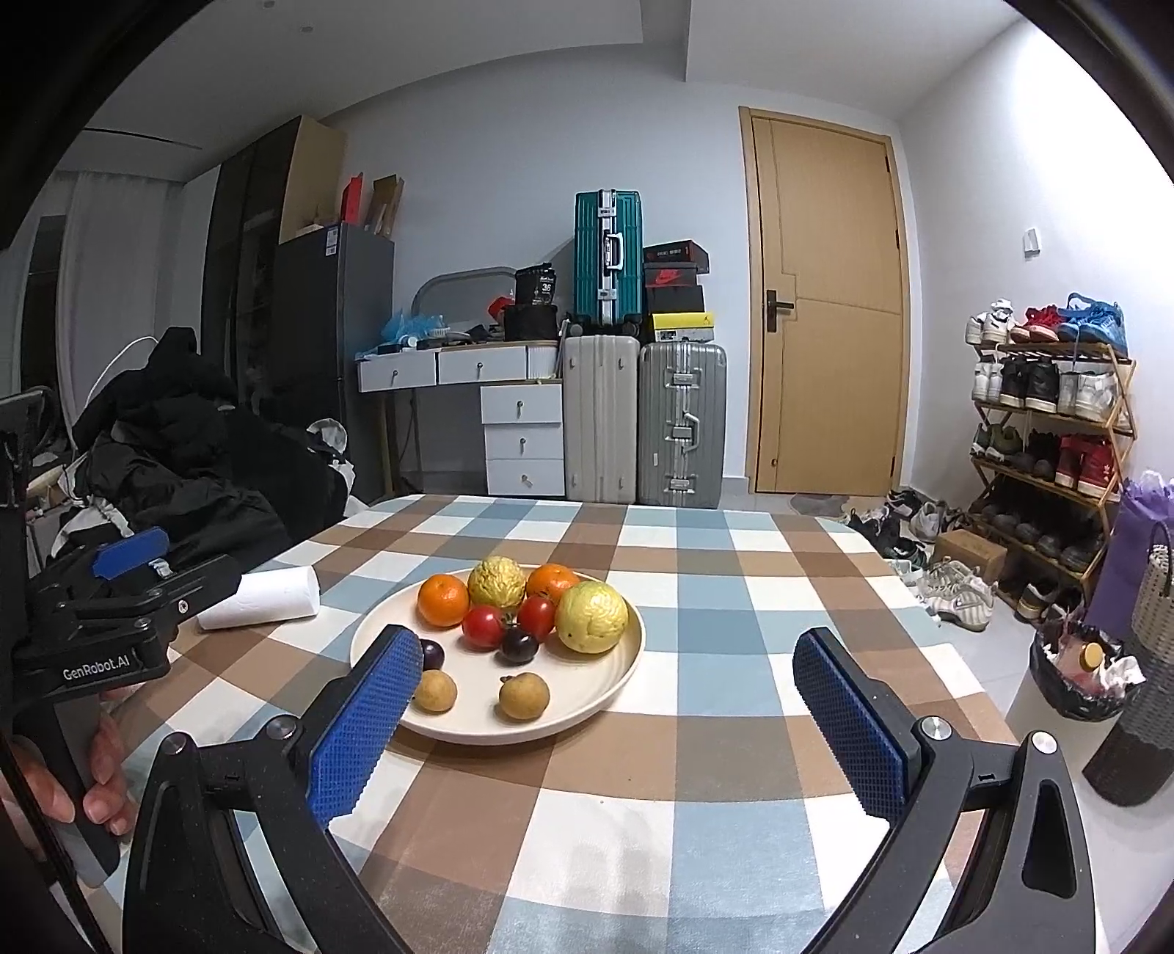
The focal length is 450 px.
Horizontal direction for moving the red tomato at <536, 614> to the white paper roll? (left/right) Left.
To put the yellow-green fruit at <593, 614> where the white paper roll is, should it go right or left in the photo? Left.
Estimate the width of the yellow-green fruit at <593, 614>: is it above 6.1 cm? No.
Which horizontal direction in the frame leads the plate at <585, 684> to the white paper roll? Left.
